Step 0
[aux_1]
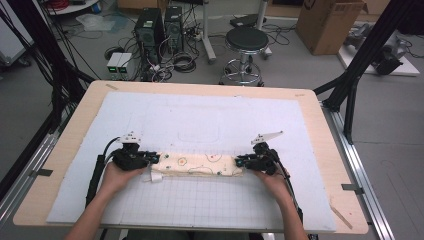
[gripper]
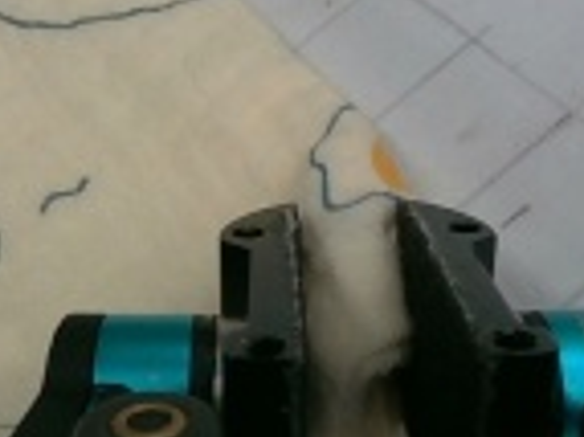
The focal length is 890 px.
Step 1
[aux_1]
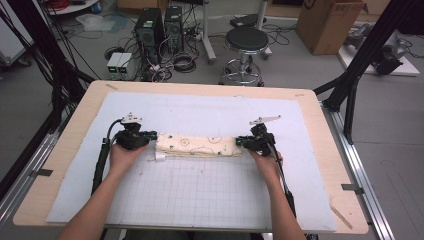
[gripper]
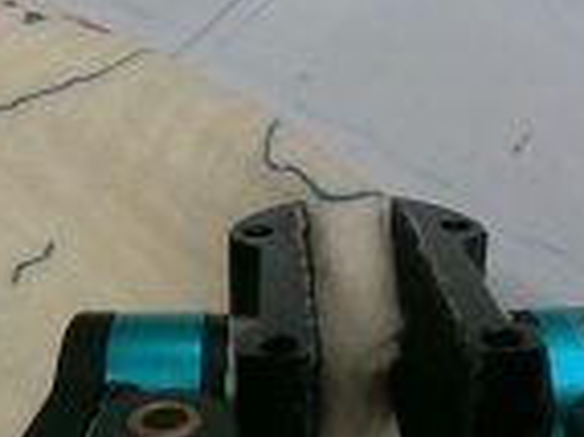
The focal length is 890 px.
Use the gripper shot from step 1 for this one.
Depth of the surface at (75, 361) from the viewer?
3.2 inches.
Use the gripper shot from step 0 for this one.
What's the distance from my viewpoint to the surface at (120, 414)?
2.7 inches.
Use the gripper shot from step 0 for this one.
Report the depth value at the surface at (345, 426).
3.5 inches.
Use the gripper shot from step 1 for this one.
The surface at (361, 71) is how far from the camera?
5.9 inches.
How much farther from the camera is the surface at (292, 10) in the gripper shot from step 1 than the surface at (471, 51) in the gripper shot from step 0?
1.1 inches.
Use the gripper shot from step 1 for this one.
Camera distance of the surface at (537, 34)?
5.8 inches.
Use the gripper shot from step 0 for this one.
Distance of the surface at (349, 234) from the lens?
3.9 inches.
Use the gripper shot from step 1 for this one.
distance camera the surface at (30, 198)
4.6 inches.
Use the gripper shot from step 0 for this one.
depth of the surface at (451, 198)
4.8 inches.
